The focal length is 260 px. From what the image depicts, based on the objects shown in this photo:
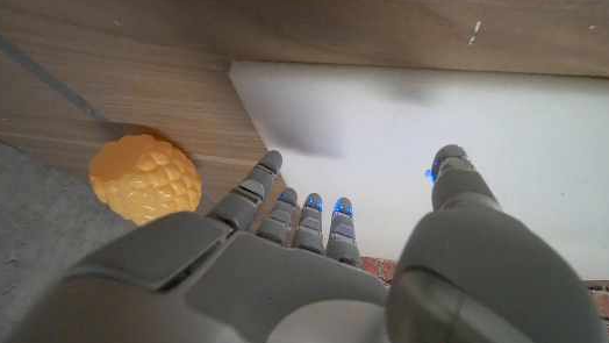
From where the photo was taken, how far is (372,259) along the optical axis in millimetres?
719

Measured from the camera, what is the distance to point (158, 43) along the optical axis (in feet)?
0.595

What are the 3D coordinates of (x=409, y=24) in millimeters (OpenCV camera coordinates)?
(54, -68, 131)

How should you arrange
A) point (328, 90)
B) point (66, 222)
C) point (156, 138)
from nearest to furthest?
point (328, 90), point (156, 138), point (66, 222)

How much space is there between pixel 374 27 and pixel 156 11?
122mm

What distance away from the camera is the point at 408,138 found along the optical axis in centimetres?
18.9

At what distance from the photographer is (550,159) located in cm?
17.4

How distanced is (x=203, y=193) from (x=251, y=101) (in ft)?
0.992

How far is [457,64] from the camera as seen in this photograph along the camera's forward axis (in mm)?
141

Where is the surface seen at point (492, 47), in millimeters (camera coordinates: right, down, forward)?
(98, -60, 129)

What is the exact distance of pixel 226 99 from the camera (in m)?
0.216

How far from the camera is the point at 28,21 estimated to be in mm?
191

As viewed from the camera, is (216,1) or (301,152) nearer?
(216,1)

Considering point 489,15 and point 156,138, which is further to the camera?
point 156,138

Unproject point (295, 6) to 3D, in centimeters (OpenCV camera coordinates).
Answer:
(-0.3, -7.7, 13.8)

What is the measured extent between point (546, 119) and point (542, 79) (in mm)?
26

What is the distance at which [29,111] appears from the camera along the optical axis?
11.80 inches

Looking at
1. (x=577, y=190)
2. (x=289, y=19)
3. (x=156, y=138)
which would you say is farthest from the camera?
(x=156, y=138)

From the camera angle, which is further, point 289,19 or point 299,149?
point 299,149

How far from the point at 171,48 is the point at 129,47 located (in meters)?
0.031

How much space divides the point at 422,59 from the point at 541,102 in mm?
73

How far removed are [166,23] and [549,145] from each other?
25.7 cm

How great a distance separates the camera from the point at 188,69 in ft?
0.639
